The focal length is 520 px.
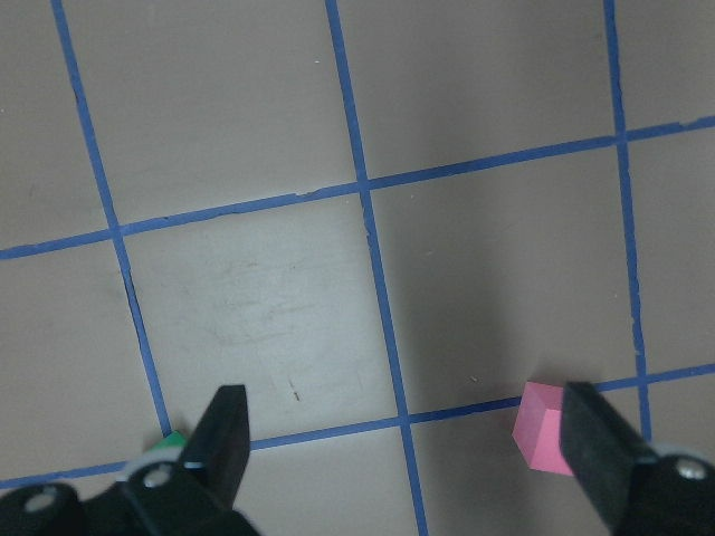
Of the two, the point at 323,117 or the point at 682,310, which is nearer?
the point at 323,117

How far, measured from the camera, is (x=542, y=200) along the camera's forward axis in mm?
480

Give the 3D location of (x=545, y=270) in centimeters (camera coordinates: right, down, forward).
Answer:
(16.9, 0.4, 49.3)

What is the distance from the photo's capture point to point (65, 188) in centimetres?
48.1

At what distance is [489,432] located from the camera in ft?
1.719

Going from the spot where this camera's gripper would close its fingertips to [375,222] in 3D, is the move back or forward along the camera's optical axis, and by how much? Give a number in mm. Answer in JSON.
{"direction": "forward", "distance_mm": 326}

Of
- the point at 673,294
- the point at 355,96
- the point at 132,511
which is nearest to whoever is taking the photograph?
the point at 132,511

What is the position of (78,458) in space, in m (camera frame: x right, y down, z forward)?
(-0.294, 0.196, 0.532)

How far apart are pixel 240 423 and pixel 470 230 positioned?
14.95 inches

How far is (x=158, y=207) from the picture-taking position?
1.586 ft

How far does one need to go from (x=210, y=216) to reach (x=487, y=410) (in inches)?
12.92

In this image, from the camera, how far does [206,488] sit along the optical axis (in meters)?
0.108

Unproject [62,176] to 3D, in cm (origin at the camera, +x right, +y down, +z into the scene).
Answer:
(-28.0, -8.2, 47.9)

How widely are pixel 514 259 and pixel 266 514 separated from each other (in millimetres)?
363

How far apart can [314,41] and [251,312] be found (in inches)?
9.96

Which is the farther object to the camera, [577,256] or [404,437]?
[404,437]

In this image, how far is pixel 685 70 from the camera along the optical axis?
459 millimetres

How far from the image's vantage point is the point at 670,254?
48.9cm

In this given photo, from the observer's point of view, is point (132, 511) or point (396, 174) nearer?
point (132, 511)

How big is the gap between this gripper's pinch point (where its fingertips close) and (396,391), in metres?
0.368

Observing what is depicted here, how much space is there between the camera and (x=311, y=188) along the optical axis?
0.480m

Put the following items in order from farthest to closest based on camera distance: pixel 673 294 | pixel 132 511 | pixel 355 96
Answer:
pixel 673 294 → pixel 355 96 → pixel 132 511

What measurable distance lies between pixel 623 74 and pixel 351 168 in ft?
0.834

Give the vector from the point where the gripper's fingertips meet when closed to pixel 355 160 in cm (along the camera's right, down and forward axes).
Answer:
(-2.1, -13.5, 31.5)

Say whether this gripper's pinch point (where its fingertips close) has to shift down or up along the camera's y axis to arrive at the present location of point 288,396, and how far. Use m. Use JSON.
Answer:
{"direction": "down", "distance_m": 0.091}

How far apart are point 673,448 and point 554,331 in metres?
0.167

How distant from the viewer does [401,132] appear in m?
0.470
